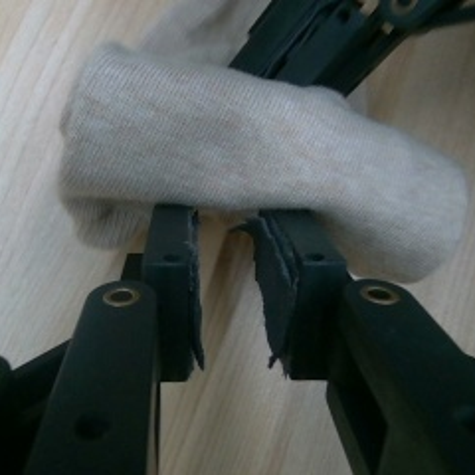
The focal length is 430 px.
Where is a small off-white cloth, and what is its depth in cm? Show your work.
Location: (194, 133)
Edges: (65, 112), (442, 155)
Apparent size = √((442 - 65)² + (155 - 112)²) = 379 px
Physical size ≈ 6.9 cm
Depth = focal length · physical size / apparent size = 430 · 6.9 / 379 = 7.8 cm
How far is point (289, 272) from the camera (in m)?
0.078
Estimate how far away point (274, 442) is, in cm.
11.9
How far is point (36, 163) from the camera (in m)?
0.133
